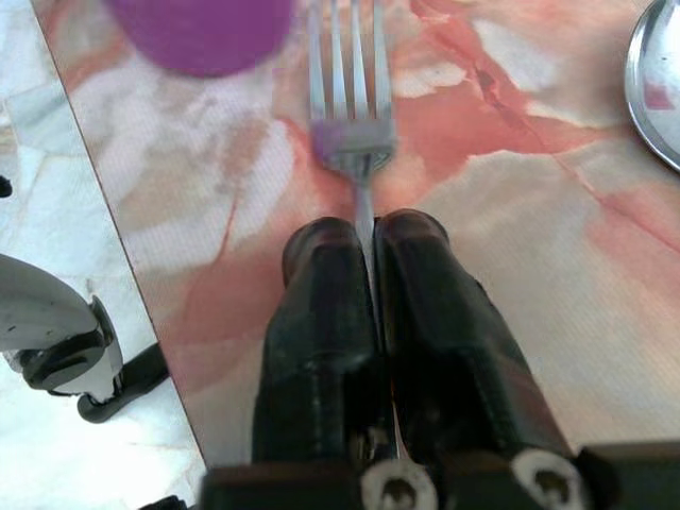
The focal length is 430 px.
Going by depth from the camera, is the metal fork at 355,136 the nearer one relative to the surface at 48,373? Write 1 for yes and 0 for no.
1
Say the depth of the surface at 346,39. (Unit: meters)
0.138
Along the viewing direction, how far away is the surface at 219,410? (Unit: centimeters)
9.2
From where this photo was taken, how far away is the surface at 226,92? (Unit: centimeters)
13.1
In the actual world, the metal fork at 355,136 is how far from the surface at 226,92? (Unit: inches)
1.7
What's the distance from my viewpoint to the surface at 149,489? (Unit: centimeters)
64.7
